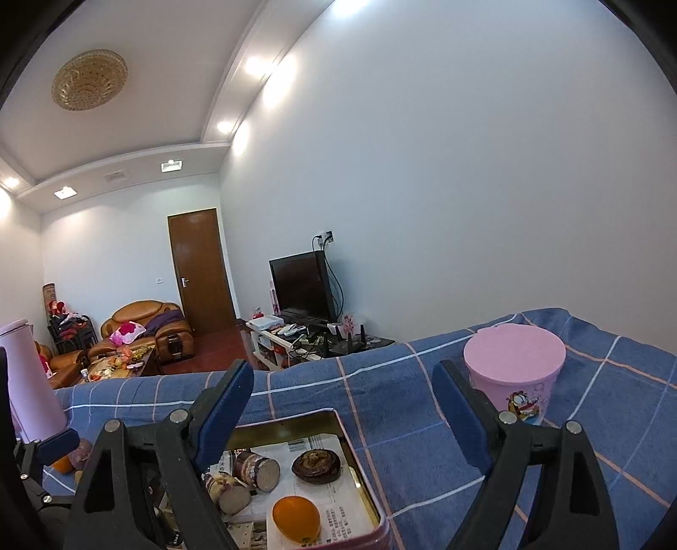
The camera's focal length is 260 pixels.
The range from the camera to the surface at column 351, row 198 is 142 cm.
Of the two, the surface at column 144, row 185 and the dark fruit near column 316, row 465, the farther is the surface at column 144, row 185.
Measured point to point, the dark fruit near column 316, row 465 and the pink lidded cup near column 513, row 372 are 18 cm apart.
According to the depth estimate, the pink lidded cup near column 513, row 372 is 17 cm from the camera.
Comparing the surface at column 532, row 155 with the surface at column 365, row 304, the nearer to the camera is the surface at column 532, row 155.
